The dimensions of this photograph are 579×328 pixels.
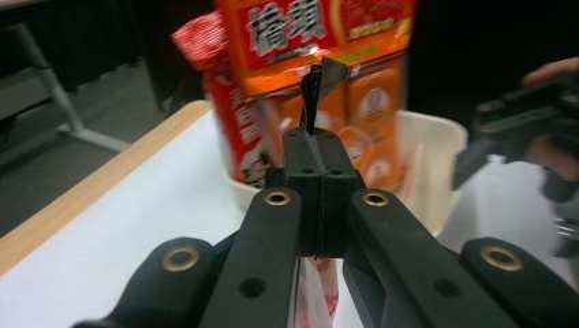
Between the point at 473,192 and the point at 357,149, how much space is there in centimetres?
18.1

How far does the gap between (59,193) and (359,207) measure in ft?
5.225

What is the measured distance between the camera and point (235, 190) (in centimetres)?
32.4

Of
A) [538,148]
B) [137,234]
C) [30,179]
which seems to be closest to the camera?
[538,148]

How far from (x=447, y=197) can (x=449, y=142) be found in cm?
7.1

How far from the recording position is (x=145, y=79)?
2.119 metres

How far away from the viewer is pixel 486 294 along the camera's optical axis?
0.049 metres

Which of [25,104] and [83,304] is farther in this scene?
[25,104]

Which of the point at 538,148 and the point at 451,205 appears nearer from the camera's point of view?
the point at 538,148

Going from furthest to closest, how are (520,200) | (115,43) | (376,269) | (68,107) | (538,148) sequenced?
1. (115,43)
2. (68,107)
3. (520,200)
4. (538,148)
5. (376,269)

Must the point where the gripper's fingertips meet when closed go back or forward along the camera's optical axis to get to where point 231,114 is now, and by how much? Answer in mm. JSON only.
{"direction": "forward", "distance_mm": 161}

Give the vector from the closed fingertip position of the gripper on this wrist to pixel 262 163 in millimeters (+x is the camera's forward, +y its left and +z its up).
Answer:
(213, 33, -4)

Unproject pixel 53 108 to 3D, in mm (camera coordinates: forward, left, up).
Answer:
(1842, 1477, 349)

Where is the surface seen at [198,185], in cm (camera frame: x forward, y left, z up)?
(38.5, 11.8, -2.7)

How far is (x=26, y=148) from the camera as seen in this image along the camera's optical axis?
1537 mm

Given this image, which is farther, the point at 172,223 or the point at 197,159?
the point at 197,159

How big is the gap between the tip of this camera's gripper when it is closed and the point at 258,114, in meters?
0.174

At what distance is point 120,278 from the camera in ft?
0.946

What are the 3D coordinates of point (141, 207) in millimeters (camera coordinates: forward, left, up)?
(357, 179, -52)

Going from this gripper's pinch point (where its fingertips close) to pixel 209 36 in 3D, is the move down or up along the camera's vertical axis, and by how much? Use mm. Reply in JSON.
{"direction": "up", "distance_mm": 93}

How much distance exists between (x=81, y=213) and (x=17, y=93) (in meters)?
1.432

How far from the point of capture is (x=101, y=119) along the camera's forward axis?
1716 mm

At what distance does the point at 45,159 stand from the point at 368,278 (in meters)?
1.863

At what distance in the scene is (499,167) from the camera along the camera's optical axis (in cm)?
40.3

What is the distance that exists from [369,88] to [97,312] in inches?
12.73

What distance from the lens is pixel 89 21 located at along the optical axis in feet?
6.241

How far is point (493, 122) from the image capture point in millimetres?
214
